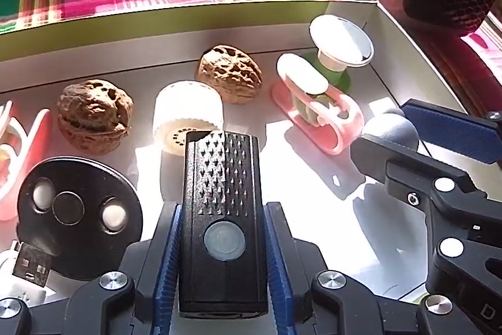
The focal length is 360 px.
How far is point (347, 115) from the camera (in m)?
0.152
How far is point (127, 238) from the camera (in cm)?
10.7
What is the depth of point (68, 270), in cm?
10.2
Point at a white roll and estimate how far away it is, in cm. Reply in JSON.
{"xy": [185, 106], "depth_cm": 13.1}
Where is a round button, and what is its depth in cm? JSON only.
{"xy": [223, 238], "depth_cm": 10.5}
